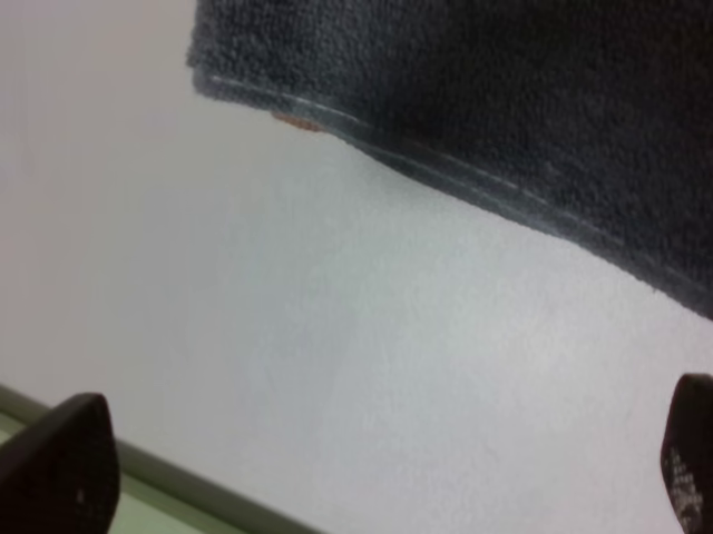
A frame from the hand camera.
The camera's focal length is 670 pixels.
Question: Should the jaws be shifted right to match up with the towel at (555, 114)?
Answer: yes

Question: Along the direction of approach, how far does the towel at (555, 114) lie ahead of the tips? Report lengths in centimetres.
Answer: 2.1 centimetres along the approach axis.

